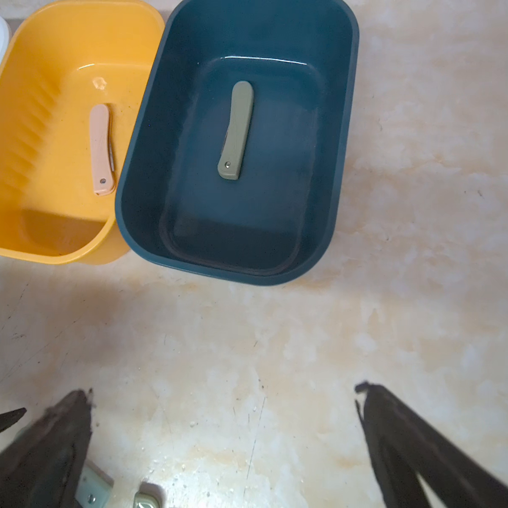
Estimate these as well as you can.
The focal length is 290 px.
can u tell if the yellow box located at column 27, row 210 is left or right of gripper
left
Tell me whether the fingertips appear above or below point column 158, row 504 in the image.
above
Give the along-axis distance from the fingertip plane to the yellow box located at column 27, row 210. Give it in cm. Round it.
23
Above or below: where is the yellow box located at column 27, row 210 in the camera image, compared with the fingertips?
above
